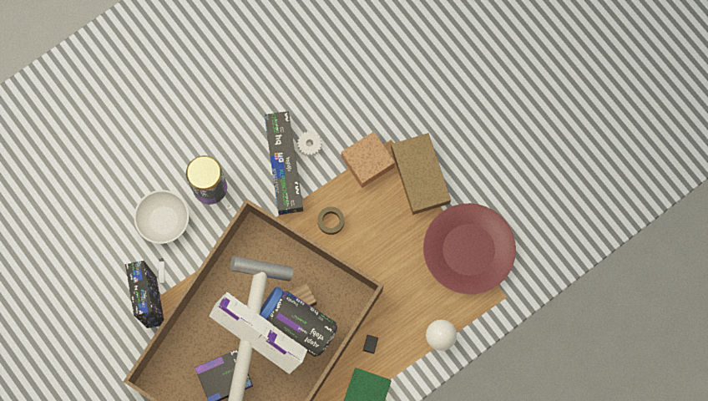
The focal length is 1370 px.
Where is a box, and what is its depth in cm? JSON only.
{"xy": [367, 159], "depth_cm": 257.8}
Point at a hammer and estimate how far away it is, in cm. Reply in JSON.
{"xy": [255, 307], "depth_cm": 243.7}
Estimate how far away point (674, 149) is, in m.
2.63
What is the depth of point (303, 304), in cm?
246.2
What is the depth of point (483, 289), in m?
2.55
